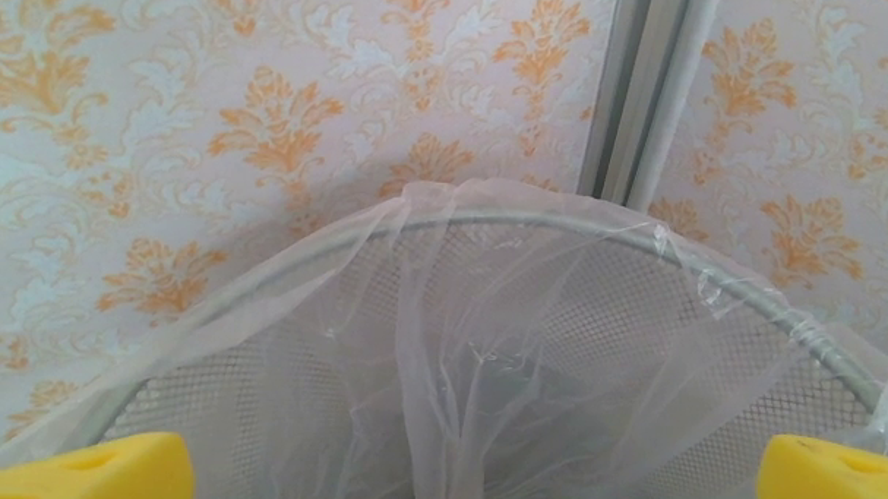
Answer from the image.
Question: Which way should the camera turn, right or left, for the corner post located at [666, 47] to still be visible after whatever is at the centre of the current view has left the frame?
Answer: Right.

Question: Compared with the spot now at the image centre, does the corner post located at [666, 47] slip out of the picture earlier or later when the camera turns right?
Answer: Later.

